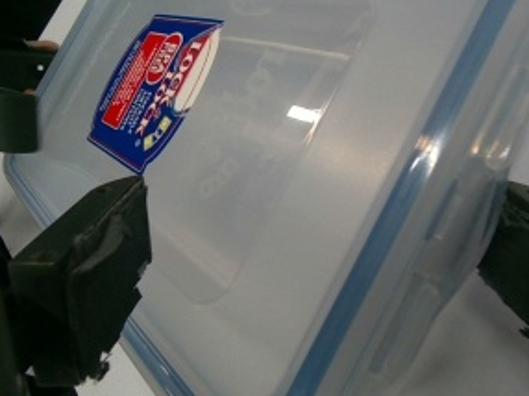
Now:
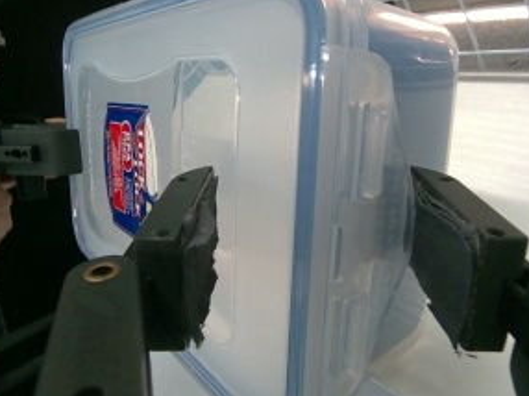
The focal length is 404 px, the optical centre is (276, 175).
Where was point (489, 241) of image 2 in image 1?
on the gripper
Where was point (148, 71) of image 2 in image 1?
moved
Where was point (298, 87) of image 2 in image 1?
moved
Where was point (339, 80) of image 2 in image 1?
moved
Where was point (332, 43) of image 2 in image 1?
moved
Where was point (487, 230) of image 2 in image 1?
on the gripper
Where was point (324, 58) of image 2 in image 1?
moved
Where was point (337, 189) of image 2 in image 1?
moved
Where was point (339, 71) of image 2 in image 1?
moved
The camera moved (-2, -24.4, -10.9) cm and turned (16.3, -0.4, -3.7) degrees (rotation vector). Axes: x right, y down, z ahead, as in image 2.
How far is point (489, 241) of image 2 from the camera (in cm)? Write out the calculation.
Match in image 1: it moves with the camera, so can't triangulate
Estimated depth ≈ 6.8 cm
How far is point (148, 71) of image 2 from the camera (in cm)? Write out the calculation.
Match in image 1: it moved, so can't triangulate
Estimated depth ≈ 15.6 cm
